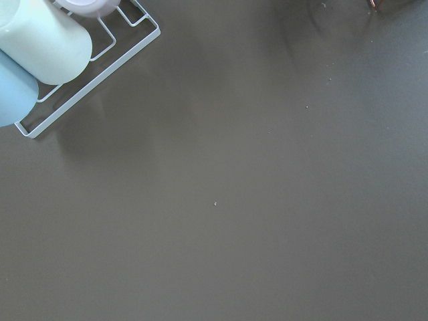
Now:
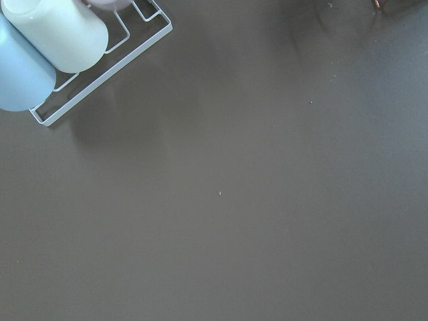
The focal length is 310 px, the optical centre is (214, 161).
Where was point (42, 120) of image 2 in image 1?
[27, 131]
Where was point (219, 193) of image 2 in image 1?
[214, 204]
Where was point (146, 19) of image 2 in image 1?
[132, 23]
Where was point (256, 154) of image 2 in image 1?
[251, 163]
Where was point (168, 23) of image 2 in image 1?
[156, 27]
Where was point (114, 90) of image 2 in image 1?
[102, 99]
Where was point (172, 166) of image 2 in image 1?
[164, 177]
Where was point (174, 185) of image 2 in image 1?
[166, 197]
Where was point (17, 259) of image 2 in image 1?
[6, 278]
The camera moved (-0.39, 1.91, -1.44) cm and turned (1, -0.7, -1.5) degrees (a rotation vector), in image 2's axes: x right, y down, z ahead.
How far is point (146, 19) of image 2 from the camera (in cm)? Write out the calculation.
Same point in image 1: (132, 23)
Lens distortion: small
Corrected for the turn = (132, 23) rotated by (-1, 0.7, 1.5) degrees = (140, 28)
Parallax in y = 28 - 19 = 9 px, too small to triangulate
Estimated depth: about 44.3 cm
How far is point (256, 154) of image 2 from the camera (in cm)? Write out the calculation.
Same point in image 1: (251, 163)
Lens distortion: small
Corrected for the turn = (251, 163) rotated by (-1, 0.7, 1.5) degrees = (255, 169)
Parallax in y = 169 - 154 = 15 px
Pixels from centre = 169 - 161 = 8 px
Depth = (focal length * move down - pixels from centre * move ahead) / parallax = (310 * 1.91 - 8 * (-1.44)) / 15 = (592.1 - (-11.52)) / 15 = 603.62 / 15 = 40.2 cm
